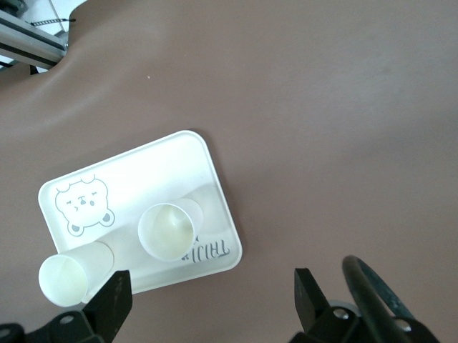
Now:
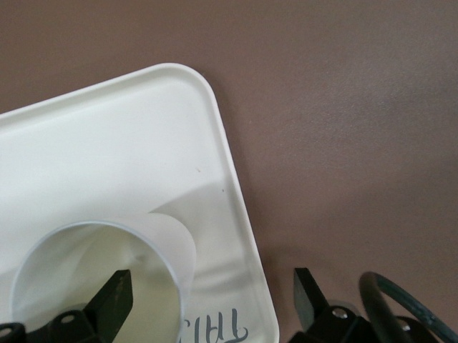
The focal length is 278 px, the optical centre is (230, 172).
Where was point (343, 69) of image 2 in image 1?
[266, 126]
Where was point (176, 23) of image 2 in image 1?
[186, 108]
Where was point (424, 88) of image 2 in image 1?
[305, 133]
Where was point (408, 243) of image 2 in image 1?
[300, 207]
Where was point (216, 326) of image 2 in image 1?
[215, 248]
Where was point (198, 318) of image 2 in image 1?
[206, 244]
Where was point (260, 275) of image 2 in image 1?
[232, 224]
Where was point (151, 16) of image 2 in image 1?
[174, 104]
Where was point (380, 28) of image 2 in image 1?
[282, 105]
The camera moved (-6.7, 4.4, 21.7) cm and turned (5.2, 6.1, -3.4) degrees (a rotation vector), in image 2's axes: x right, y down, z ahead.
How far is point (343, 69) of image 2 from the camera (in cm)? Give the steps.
In image 1: (266, 126)
Lens distortion: small
With the camera's turn undone = (266, 126) rotated by (-5.2, -6.1, 3.4) degrees = (238, 153)
Shift in x = 238 − 343 = -105 px
Pixels from centre = 238 − 230 = 8 px
Depth = (focal length × move right − pixels from centre × move ahead) ÷ shift = (278 × (-6.7) − 8 × 21.7) ÷ (-105) = (-1862.6 − 173.6) ÷ (-105) = -2036.2 ÷ (-105) = 19.4 cm
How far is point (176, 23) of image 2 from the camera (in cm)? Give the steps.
In image 1: (186, 108)
Lens distortion: small
With the camera's turn undone = (186, 108) rotated by (-5.2, -6.1, 3.4) degrees = (159, 130)
Shift in y = 130 − 23 = 107 px
Pixels from centre = 130 − 172 = -42 px
Depth = (focal length × move down − pixels from centre × move ahead) ÷ shift = (278 × 4.4 − (-42) × 21.7) ÷ 107 = (1223.2 − (-911.4)) ÷ 107 = 2134.6 ÷ 107 = 19.9 cm
